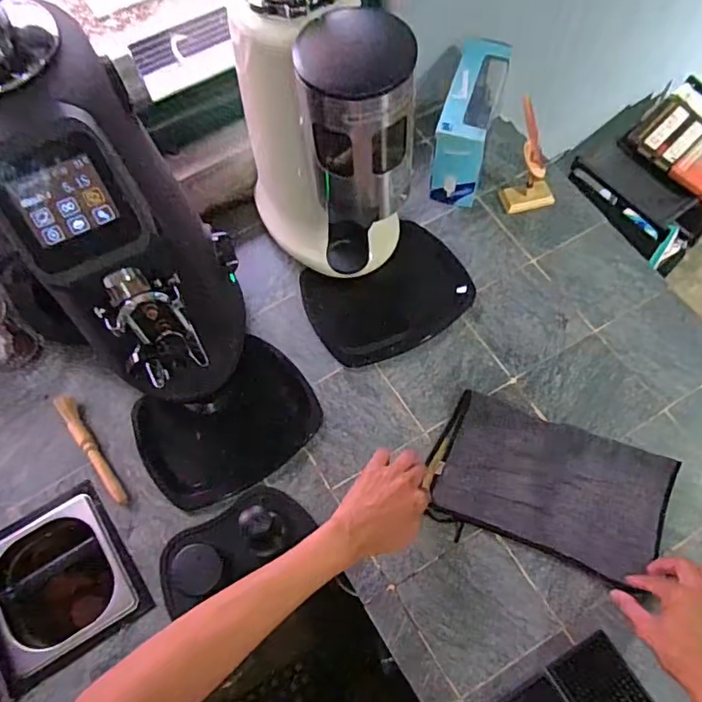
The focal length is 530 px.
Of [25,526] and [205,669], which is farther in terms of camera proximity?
[25,526]

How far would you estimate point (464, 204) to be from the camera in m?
0.93

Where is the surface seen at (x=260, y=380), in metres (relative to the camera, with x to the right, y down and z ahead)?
(-0.129, 0.051, 0.770)

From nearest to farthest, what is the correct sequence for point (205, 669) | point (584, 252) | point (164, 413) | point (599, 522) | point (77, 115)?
point (205, 669), point (77, 115), point (599, 522), point (164, 413), point (584, 252)

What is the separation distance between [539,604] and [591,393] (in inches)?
12.10

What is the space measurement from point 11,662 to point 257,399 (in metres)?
0.44

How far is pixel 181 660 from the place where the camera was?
39.7 cm

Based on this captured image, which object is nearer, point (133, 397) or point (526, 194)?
point (133, 397)

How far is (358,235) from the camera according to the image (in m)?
0.68

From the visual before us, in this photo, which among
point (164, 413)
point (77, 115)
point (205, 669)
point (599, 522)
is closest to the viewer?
point (205, 669)

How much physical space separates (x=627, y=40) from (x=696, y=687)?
4.732 ft

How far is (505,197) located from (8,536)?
0.89 metres

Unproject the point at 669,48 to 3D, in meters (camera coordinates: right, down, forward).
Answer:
(0.783, -0.716, 1.415)

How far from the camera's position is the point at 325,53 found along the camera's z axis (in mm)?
593

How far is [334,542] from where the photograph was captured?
526mm

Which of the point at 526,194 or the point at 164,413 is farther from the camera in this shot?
the point at 526,194

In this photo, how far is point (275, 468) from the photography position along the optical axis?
2.321 feet

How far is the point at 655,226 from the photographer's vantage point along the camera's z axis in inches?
46.98

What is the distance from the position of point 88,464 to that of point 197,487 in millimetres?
168

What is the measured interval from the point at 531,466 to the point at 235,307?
1.503 ft

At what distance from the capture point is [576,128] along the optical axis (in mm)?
1474

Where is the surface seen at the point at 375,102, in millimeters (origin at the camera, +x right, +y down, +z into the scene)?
(27, -240, 586)

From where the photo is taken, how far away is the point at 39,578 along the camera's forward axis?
673 mm
